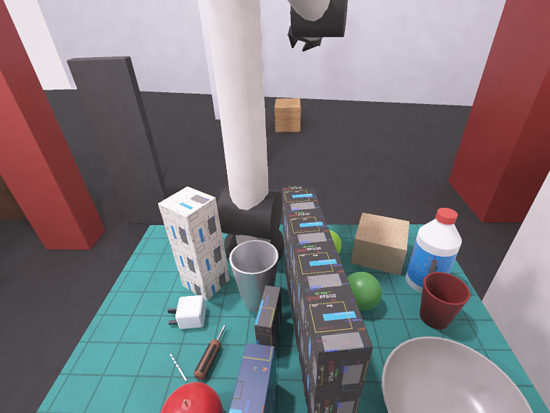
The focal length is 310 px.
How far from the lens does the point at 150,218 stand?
181.0 cm

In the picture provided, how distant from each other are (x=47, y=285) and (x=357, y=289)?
1555 millimetres

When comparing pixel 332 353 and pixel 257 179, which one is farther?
pixel 257 179

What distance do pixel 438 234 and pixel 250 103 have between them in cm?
37.5

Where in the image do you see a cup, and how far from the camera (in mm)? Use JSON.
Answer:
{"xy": [254, 262], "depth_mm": 575}

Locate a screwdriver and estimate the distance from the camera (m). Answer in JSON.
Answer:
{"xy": [208, 358], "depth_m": 0.471}

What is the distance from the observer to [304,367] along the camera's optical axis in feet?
1.336

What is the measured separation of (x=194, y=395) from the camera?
14.95 inches

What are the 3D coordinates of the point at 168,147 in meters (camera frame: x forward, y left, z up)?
(2.761, 0.952, 0.524)

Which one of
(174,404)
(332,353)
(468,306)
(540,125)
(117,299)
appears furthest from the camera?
(540,125)

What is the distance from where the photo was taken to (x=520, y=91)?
142.6cm

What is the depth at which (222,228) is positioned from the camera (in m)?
0.613

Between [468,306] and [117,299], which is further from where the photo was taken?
[117,299]

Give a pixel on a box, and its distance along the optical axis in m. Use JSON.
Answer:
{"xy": [381, 243], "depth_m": 0.597}

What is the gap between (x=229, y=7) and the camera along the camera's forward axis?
41.1 cm

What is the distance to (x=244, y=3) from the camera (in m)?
0.413

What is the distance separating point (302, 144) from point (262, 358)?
96.55 inches

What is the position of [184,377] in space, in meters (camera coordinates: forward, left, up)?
(0.465, 0.136, -0.256)

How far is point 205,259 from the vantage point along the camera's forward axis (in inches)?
21.26

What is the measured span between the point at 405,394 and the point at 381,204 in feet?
5.169
